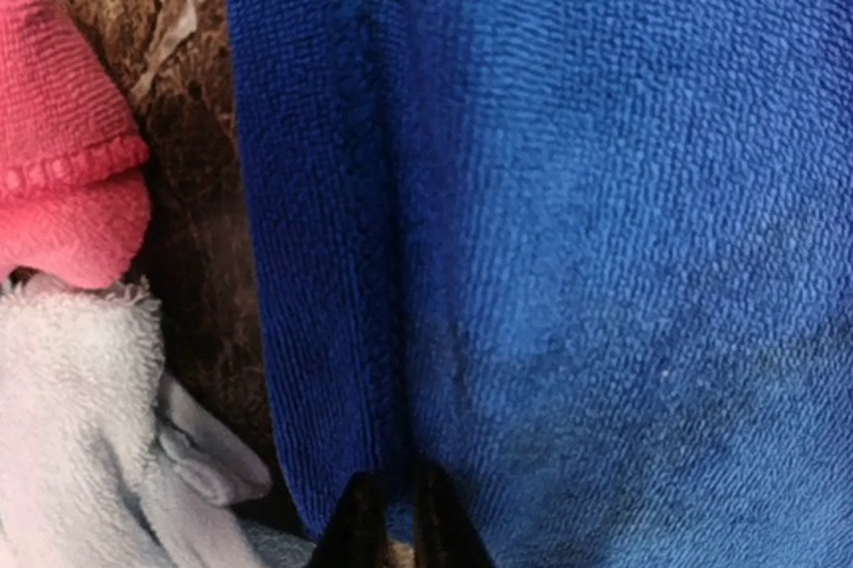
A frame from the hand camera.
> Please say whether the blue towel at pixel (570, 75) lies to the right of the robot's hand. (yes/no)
Yes.
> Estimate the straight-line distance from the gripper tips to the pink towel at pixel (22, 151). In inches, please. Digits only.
3.4
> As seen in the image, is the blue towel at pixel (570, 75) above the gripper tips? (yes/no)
Yes.
